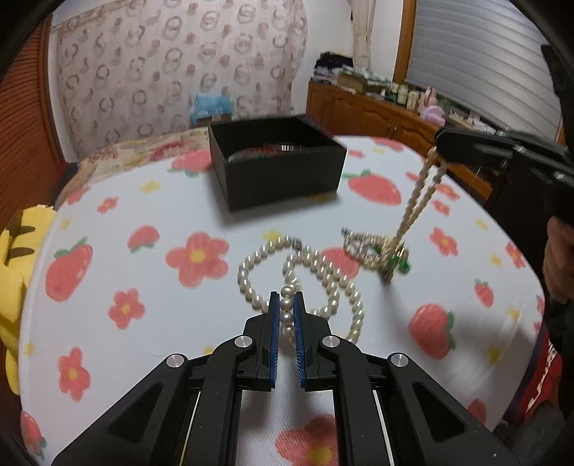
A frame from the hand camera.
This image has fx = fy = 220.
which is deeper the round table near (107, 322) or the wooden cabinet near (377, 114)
The wooden cabinet lies farther out.
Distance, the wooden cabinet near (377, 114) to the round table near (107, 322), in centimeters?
Roughly 174.9 cm in a straight line.
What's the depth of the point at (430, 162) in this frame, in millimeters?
Approximately 97 mm.
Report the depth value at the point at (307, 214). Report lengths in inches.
I'd say 8.7 in.
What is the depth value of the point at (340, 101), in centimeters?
The point at (340, 101) sits about 158.4 cm away.
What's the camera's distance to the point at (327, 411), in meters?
The camera is 0.103 m from the point at (327, 411).
